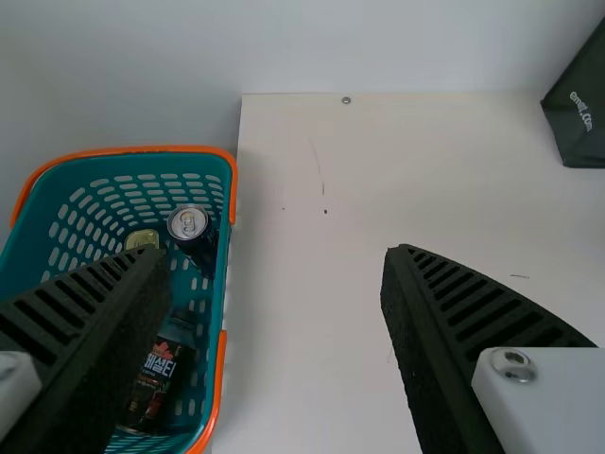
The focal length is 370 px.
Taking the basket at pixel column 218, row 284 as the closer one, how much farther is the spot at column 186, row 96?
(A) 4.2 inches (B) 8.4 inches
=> (B)
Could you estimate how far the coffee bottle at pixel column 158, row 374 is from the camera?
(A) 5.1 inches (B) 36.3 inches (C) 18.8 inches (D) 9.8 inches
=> (C)
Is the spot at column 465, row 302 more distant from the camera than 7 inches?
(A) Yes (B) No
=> (B)
